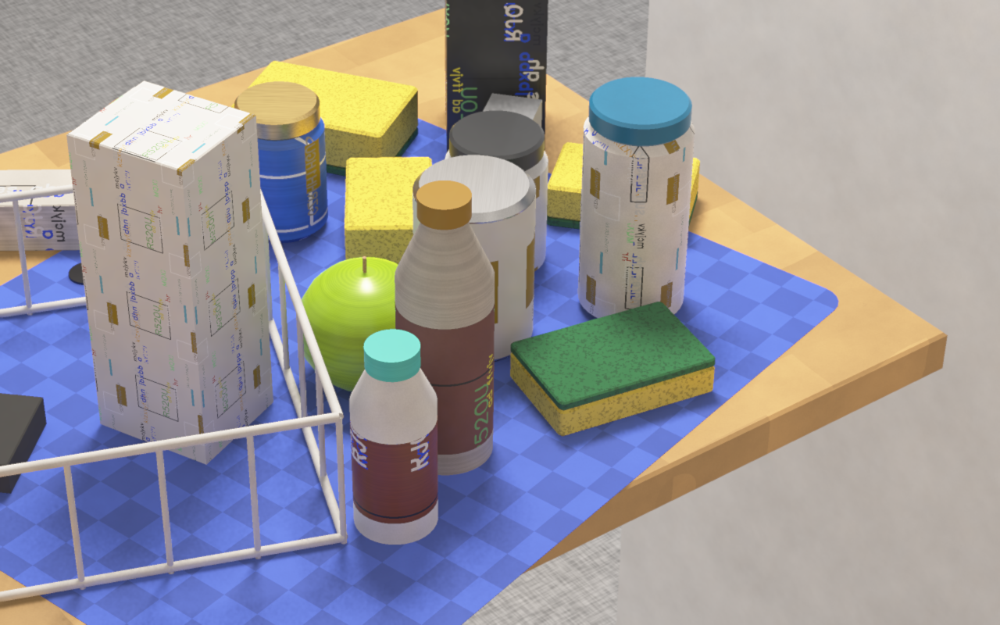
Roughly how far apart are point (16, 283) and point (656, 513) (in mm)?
907

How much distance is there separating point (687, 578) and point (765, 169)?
49.7 centimetres

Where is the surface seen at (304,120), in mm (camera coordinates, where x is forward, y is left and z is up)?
(1440, 125, 123)

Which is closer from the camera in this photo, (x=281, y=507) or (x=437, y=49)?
(x=281, y=507)

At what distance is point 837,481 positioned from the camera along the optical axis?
1937mm

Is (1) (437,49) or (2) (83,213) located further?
(1) (437,49)

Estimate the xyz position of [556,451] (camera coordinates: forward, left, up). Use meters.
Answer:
(1.310, -0.033, -0.081)

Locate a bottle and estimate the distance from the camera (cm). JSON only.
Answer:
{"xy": [394, 442], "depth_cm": 120.1}

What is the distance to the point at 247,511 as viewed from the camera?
1.264 m

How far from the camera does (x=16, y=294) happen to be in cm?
143.8

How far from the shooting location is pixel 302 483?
1.285m

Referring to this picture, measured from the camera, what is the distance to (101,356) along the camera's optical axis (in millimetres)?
1295

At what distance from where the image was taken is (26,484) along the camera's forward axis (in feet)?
4.204

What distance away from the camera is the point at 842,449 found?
1.915 m

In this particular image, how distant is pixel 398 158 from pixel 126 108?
29.9 centimetres

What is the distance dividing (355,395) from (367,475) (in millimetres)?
46

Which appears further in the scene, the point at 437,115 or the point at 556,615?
the point at 556,615

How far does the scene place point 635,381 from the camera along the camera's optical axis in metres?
1.324
